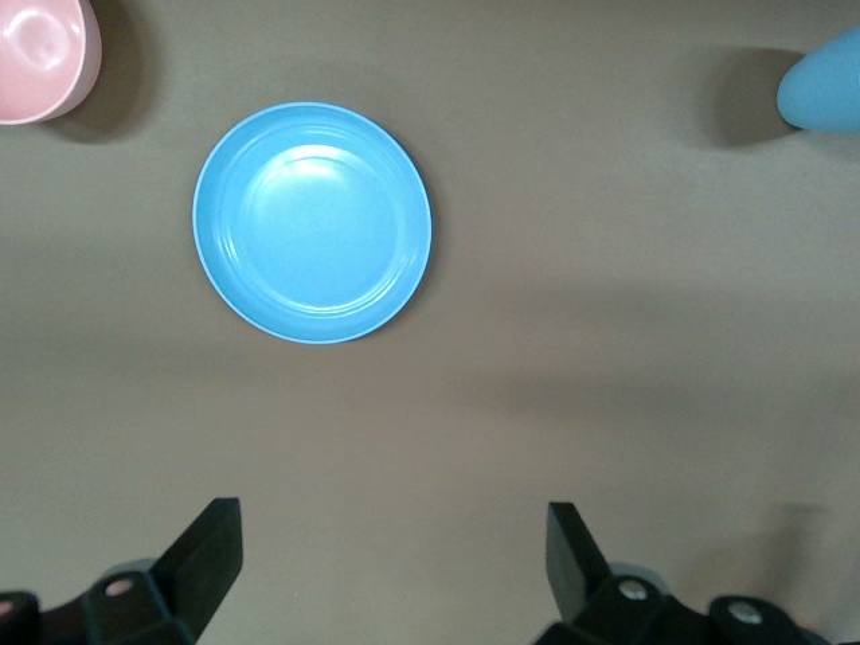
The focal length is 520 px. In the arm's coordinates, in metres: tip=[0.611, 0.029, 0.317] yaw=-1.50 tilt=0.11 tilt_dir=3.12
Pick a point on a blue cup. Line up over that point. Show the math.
Blue cup: at (823, 81)
Where the gripper would land: (421, 311)
Error right in the picture ≈ 0.292 m
Error up in the picture ≈ 0.180 m
Picture right, in the arm's axes = (cos(yaw), sin(yaw)) = (cos(-1.50), sin(-1.50)) = (0.071, -0.997)
Picture up, in the arm's axes = (-sin(yaw), cos(yaw)) = (0.997, 0.071)
Move = error right × picture right + error up × picture up = 0.292 × (0.071, -0.997) + 0.180 × (0.997, 0.071) = (0.200, -0.278) m
Target = tip + move = (0.611, 0.029) + (0.200, -0.278) = (0.811, -0.249) m
Length of the move = √(0.200² + (-0.278)²) = 0.342 m
Lined up already (within 0.02 m)? 0.342 ≥ 0.02, so no
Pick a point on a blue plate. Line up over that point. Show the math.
Blue plate: at (312, 222)
Where the gripper would land: (421, 311)
Error right in the picture ≈ -0.094 m
Error up in the picture ≈ 0.081 m
Picture right, in the arm's axes = (cos(yaw), sin(yaw)) = (cos(-1.50), sin(-1.50)) = (0.071, -0.997)
Picture up, in the arm's axes = (-sin(yaw), cos(yaw)) = (0.997, 0.071)
Move = error right × picture right + error up × picture up = -0.094 × (0.071, -0.997) + 0.081 × (0.997, 0.071) = (0.074, 0.099) m
Target = tip + move = (0.611, 0.029) + (0.074, 0.099) = (0.685, 0.128) m
Length of the move = √(0.074² + 0.099²) = 0.124 m
Lined up already (within 0.02 m)? 0.124 ≥ 0.02, so no
